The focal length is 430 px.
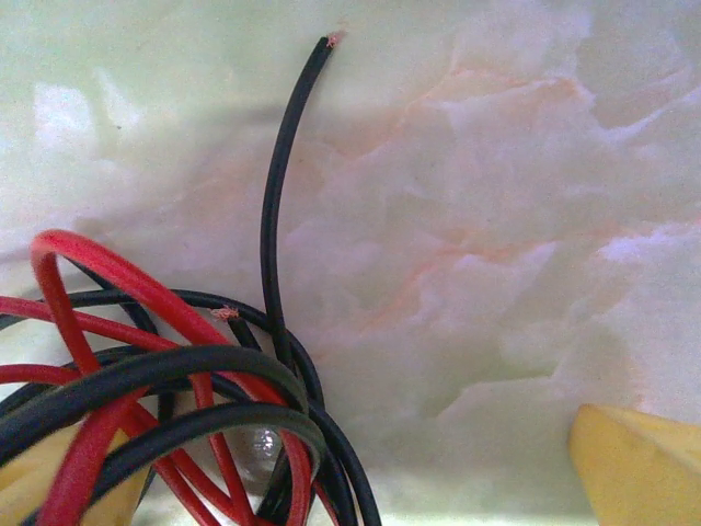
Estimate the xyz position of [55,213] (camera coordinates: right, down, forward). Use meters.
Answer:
(-0.066, -0.011, 0.094)

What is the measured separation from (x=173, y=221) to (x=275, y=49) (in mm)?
42

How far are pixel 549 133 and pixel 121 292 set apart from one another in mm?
96

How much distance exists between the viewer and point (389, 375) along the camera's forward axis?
0.094 m

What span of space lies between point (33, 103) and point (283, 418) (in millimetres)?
87

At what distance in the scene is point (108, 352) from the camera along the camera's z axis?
3.48 inches

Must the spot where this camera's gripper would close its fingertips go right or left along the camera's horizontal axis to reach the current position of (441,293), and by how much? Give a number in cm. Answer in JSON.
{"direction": "right", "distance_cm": 1.7}

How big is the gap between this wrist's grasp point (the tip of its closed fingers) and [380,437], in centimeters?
0.6

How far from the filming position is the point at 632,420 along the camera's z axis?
0.081 meters

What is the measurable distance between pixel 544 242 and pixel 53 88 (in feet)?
0.361

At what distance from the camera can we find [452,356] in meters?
0.093

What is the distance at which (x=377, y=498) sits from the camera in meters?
0.098

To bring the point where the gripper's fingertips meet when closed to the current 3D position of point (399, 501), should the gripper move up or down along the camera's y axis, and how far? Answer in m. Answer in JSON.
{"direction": "down", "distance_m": 0.018}

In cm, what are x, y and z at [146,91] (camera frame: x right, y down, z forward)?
(-4.4, -3.7, 9.0)

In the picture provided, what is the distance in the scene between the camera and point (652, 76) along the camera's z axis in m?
0.084

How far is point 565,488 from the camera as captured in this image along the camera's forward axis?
9.5 cm

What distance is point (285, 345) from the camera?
0.091m

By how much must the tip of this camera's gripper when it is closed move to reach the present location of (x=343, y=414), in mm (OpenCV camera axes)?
(-4, -3, 3)

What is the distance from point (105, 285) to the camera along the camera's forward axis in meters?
0.094

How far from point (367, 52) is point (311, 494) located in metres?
0.095

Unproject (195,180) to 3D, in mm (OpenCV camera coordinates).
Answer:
(-34, -18, 91)
